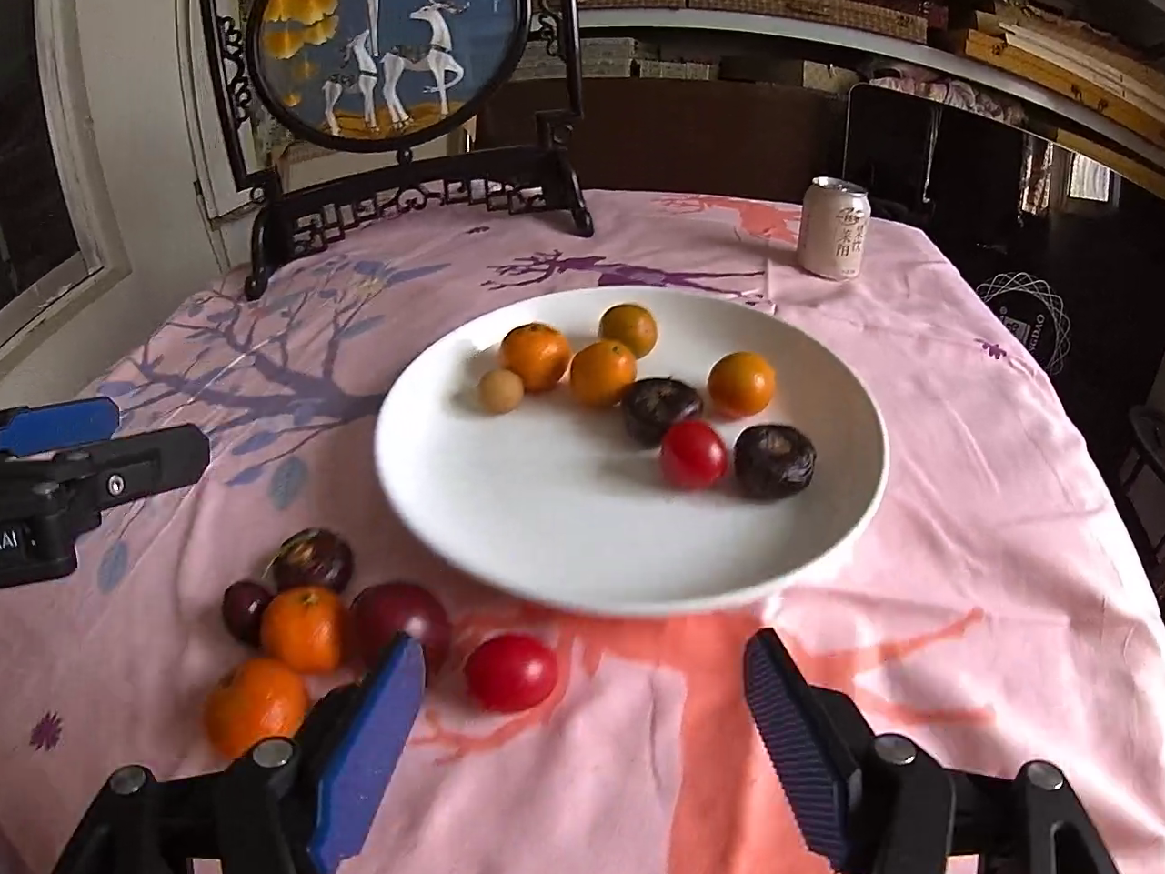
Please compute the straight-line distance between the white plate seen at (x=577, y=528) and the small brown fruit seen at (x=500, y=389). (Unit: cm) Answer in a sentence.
The direct distance between the white plate seen at (x=577, y=528) and the small brown fruit seen at (x=500, y=389) works out to 9.7 cm.
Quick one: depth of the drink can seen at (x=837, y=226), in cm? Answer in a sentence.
From where the picture was taken, the drink can seen at (x=837, y=226) is about 42.2 cm away.
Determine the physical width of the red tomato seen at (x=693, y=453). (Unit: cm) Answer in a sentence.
The red tomato seen at (x=693, y=453) is roughly 2.9 cm across.
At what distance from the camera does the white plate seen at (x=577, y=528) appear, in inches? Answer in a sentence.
Seen from the camera, the white plate seen at (x=577, y=528) lies at a depth of 9.8 in.
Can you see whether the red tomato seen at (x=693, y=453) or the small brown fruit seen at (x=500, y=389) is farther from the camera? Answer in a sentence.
Ranking the red tomato seen at (x=693, y=453) and the small brown fruit seen at (x=500, y=389) by depth, the farther comes out as the small brown fruit.
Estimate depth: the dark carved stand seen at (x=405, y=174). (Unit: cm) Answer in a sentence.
The distance from the camera to the dark carved stand seen at (x=405, y=174) is 52.3 cm.
